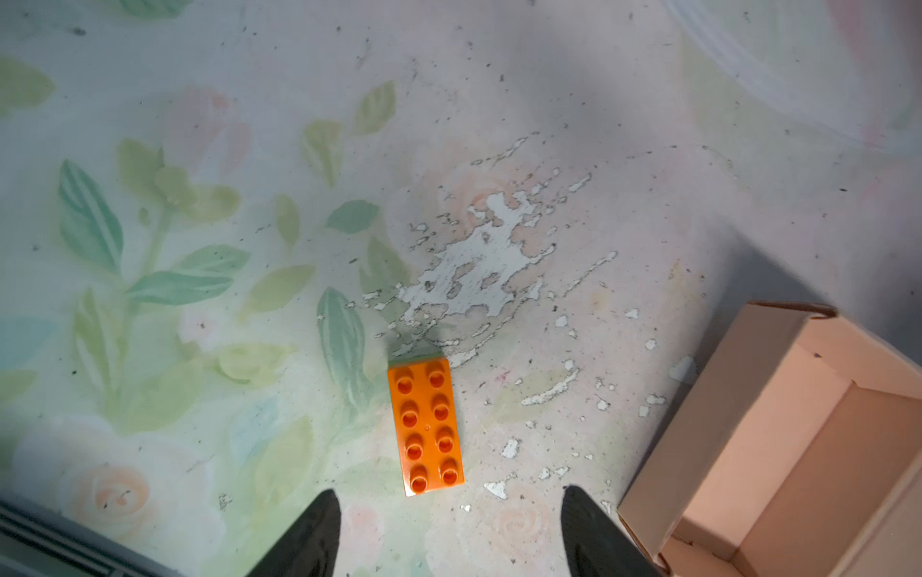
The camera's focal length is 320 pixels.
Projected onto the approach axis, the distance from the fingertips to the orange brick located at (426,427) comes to 6.4 centimetres.
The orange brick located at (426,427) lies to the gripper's left.
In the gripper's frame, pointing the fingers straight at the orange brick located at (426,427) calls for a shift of 1.0 centimetres to the left and 3.6 centimetres down.
